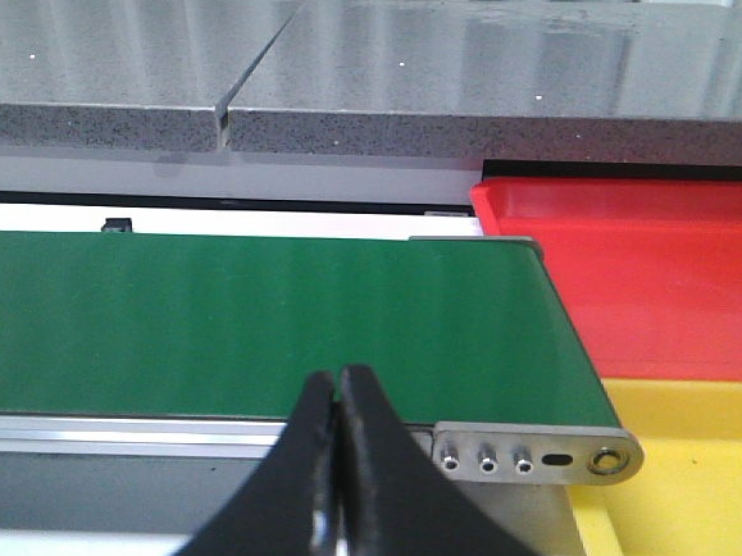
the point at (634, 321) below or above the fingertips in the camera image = above
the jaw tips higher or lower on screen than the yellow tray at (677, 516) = higher
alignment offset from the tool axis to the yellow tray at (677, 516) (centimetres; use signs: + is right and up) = +15, -15
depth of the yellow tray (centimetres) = 29
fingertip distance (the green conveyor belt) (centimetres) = 22
